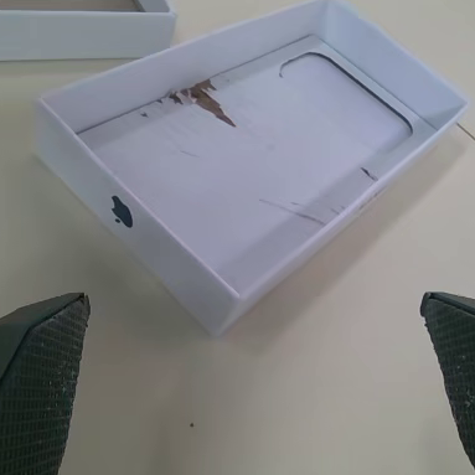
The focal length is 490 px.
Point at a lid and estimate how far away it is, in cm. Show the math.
Pixel: (244, 164)
Endpoints: (177, 46), (340, 225)
Apparent size = √((340 − 177)² + (225 − 46)²) = 242 px
Actual size ≈ 10.0 cm
Depth = focal length × actual size / apparent size = 490 × 10.0 / 242 = 20.2 cm
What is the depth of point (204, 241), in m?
0.181
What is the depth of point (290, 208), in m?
0.204
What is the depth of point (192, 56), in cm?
21.1
